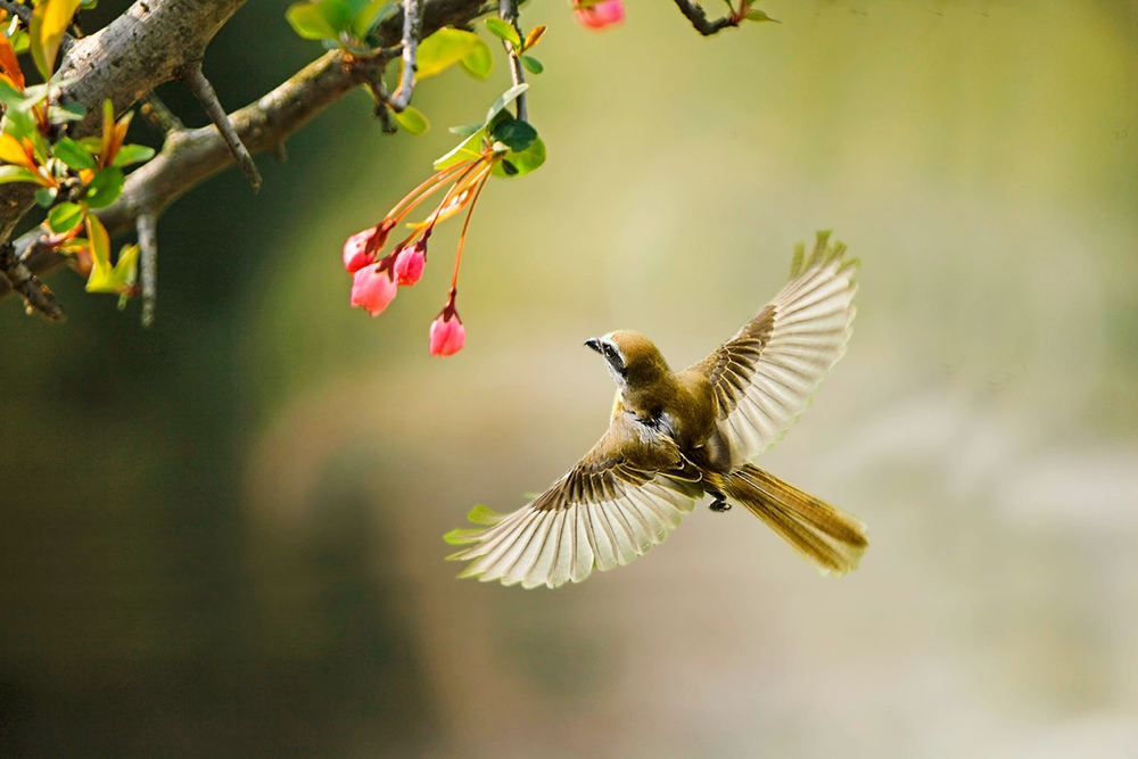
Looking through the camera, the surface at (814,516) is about 689 mm away.
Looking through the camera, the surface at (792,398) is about 713 mm away.
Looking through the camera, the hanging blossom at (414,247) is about 592 mm away.
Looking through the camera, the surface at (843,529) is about 680 mm away.
